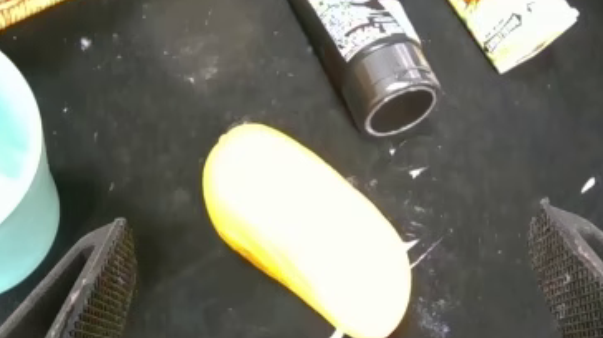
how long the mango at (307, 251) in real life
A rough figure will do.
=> approximately 12 cm
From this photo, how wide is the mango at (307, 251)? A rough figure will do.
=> approximately 5 cm
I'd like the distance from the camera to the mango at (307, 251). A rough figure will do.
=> approximately 24 cm
